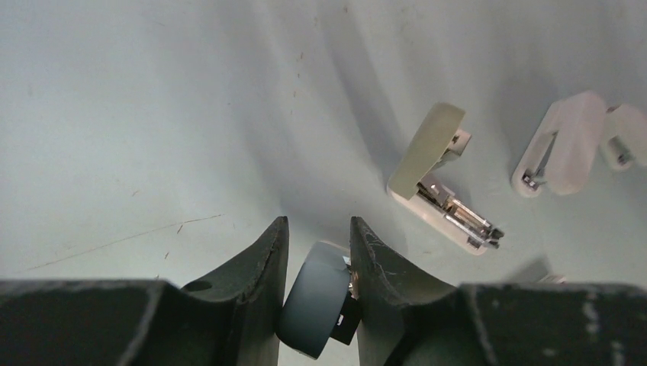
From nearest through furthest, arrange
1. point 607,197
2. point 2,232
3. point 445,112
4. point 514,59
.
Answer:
point 445,112
point 2,232
point 514,59
point 607,197

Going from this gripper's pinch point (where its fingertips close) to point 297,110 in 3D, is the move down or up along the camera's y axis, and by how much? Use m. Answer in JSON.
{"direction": "up", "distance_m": 0.074}

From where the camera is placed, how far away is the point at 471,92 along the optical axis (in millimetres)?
296

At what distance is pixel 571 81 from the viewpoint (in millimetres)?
330

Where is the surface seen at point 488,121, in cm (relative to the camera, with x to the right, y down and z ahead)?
(14.9, -5.7, 29.9)

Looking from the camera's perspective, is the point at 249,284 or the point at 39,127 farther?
the point at 39,127

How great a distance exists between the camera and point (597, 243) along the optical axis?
325 millimetres

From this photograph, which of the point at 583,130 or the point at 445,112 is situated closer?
the point at 445,112

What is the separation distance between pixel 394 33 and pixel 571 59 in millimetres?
199

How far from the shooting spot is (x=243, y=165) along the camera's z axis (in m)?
0.24

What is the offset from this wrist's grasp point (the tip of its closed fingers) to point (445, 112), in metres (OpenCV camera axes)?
(0.060, -0.052, 0.009)

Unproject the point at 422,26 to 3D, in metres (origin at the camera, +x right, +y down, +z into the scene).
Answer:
(0.085, -0.139, 0.287)

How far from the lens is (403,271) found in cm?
8.4

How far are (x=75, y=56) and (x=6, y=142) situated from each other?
0.07m

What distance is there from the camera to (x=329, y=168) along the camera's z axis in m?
0.26

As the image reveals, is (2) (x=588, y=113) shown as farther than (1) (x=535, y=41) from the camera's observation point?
No

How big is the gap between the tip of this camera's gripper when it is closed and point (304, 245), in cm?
10.1

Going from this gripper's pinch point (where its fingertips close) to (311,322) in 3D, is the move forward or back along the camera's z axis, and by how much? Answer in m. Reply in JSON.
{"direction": "back", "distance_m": 0.041}

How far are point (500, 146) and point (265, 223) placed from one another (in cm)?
22.3

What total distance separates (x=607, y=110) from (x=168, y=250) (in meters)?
0.42

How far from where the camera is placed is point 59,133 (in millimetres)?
208

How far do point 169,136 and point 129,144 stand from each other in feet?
0.09

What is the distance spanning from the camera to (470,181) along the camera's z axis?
0.29 m

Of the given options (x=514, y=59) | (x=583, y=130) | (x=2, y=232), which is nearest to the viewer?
(x=2, y=232)

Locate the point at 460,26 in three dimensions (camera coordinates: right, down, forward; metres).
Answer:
(0.123, -0.144, 0.298)

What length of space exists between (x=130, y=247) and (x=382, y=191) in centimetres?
18.5

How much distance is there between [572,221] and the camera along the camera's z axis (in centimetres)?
31.8
